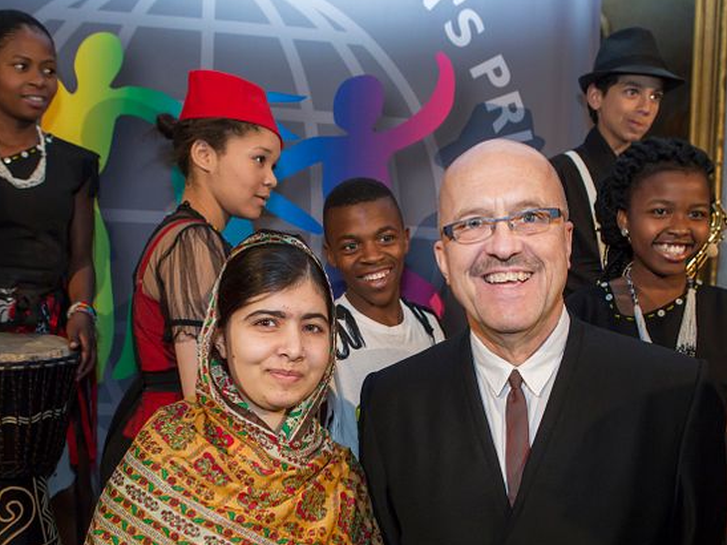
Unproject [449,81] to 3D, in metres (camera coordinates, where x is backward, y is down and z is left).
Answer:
(-4.46, -0.92, -0.41)

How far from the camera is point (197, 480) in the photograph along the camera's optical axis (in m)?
2.03

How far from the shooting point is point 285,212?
4304 mm

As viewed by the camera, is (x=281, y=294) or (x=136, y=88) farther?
(x=136, y=88)

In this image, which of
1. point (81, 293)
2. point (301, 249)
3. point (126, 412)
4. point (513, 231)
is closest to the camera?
point (513, 231)

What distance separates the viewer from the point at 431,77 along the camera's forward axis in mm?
4449

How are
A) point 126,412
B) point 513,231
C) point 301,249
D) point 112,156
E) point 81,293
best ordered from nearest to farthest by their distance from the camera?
point 513,231
point 301,249
point 126,412
point 81,293
point 112,156

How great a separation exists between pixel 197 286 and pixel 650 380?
55.4 inches

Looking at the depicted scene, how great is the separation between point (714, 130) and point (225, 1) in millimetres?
2471

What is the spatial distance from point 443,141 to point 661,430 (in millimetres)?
2879

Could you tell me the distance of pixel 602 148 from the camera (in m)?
3.66

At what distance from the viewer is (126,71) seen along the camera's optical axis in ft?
13.4

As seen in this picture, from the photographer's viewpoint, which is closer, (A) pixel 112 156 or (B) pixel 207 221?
(B) pixel 207 221

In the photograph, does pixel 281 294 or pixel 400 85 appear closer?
pixel 281 294

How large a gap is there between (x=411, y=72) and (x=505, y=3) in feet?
1.89

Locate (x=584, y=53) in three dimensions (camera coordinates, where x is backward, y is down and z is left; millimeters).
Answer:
(-4500, -1053, -1061)

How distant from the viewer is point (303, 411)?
83.0 inches

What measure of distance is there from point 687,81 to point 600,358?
3.19 m

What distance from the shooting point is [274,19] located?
4230 mm

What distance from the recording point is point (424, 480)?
1831 mm

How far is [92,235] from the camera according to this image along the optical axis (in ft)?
11.4

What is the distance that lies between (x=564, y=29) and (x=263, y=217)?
5.70ft

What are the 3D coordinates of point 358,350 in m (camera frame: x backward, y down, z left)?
(-3.10, 0.26, 0.02)
